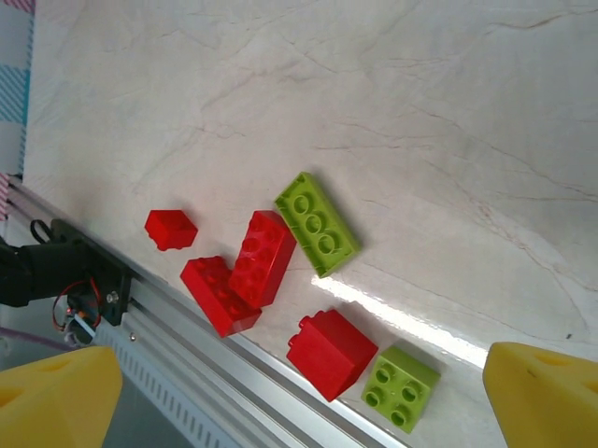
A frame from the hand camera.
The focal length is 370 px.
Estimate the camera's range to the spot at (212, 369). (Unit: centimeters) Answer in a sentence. The z-distance from the camera to the spot at (212, 369) is 32.0 cm.
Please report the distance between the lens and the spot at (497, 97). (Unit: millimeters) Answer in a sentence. The spot at (497, 97) lies at roughly 183 mm from the camera.
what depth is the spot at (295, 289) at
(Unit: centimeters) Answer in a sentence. In this image, the depth of the spot at (295, 289) is roughly 26.2 cm.
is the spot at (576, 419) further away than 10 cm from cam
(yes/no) no
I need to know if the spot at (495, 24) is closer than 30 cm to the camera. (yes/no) yes
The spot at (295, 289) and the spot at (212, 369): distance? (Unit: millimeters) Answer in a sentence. The distance from the spot at (295, 289) to the spot at (212, 369) is 123 mm.
